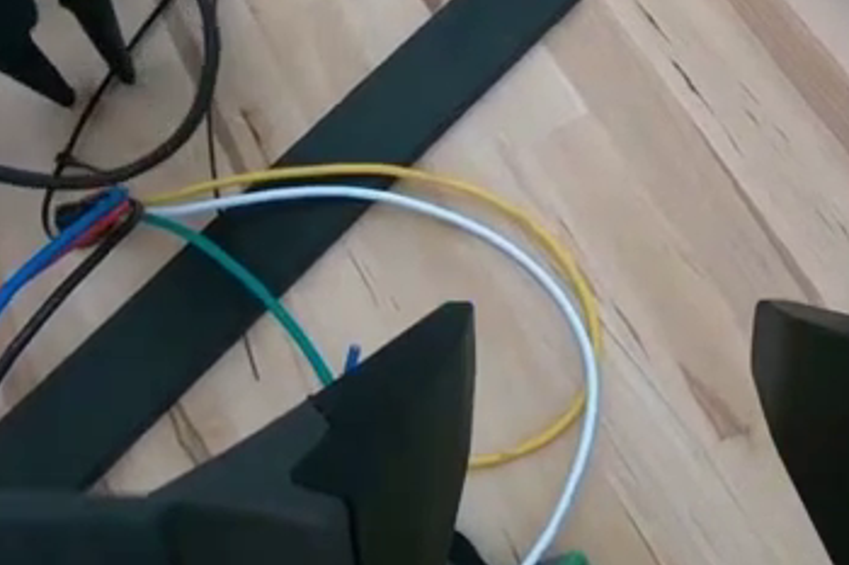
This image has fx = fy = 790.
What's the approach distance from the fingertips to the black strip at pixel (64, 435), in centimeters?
19.3 cm.
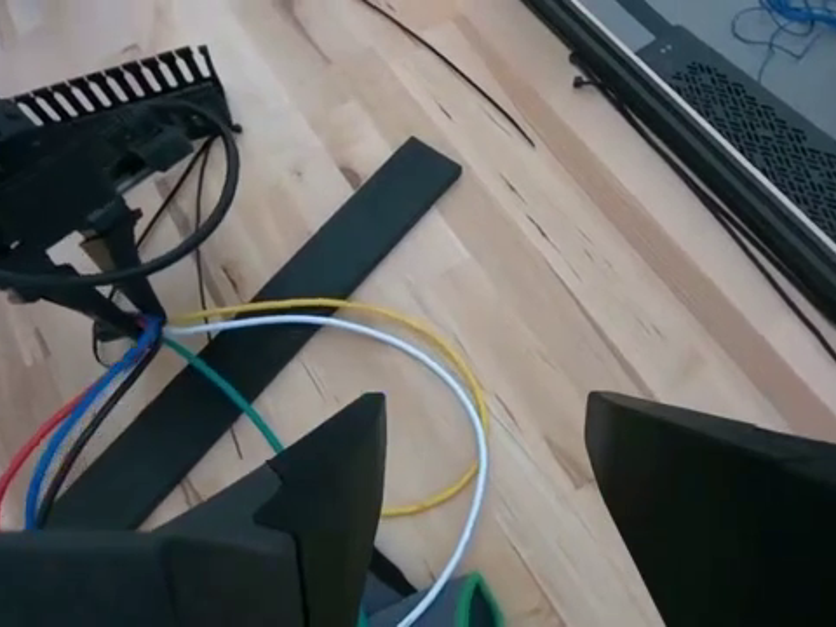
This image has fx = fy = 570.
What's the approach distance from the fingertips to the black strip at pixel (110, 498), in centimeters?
19.4 cm.
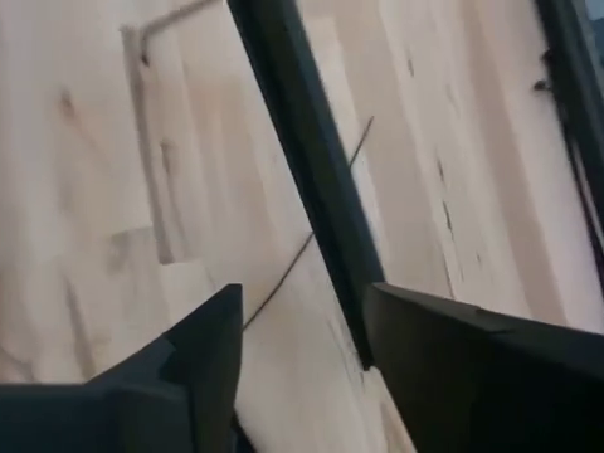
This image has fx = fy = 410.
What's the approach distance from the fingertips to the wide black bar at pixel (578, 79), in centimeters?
26.4 cm.
